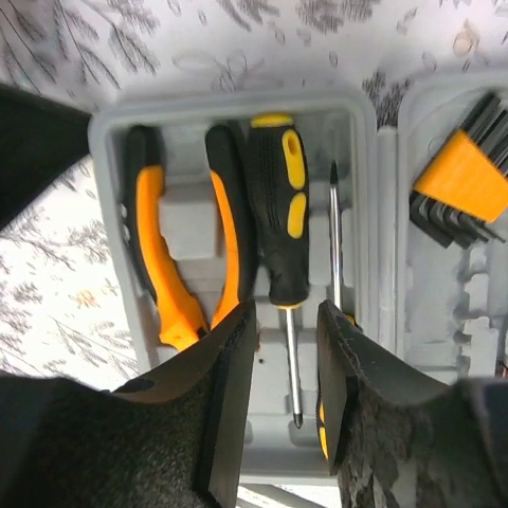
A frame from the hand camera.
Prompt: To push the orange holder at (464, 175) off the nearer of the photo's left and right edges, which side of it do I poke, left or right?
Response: Left.

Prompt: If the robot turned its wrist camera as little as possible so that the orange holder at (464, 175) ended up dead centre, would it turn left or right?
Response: Right.

